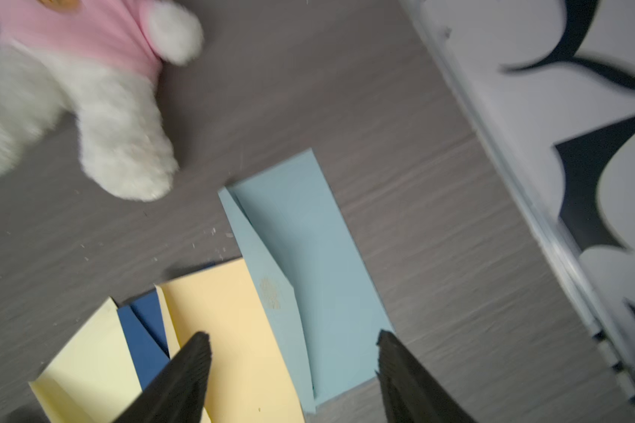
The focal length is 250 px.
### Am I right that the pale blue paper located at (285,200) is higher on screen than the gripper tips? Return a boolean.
True

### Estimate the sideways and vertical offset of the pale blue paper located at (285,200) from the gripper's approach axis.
0.016 m left and 0.032 m down

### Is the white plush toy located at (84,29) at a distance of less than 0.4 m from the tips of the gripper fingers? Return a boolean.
True

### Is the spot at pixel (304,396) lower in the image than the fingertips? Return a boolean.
True

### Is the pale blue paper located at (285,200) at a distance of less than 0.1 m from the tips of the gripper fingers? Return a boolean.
False

